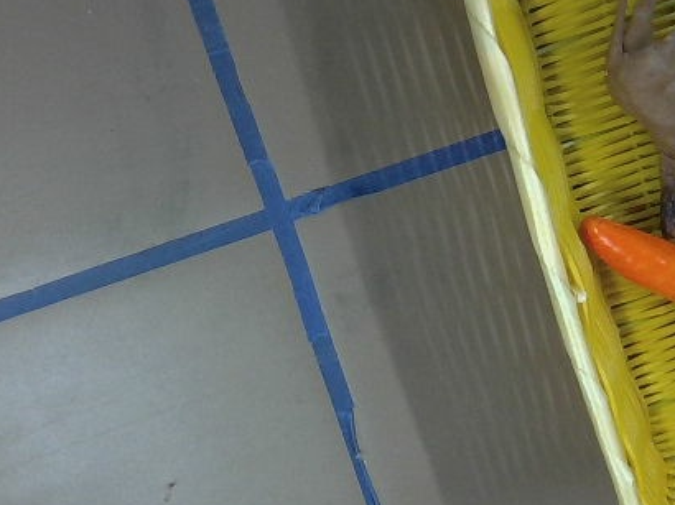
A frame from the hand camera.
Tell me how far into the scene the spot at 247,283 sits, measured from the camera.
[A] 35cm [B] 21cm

A

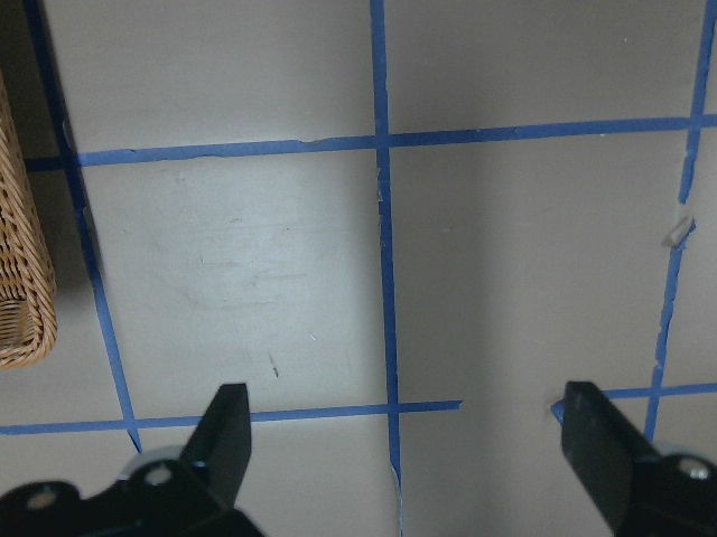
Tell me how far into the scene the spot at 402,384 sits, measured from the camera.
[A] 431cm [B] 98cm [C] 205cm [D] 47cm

D

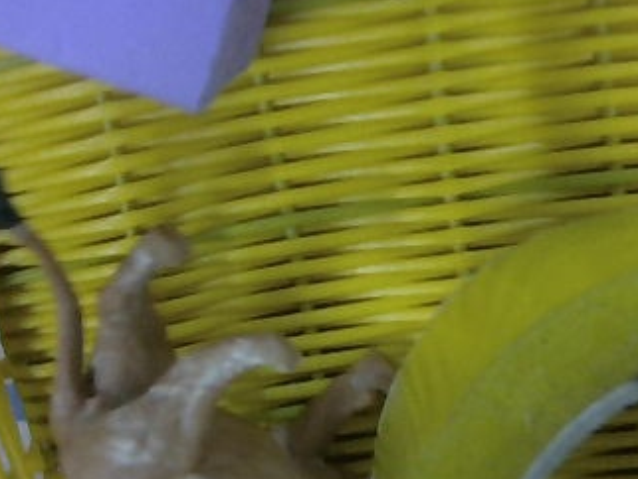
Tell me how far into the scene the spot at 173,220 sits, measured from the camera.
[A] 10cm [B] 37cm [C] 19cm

C

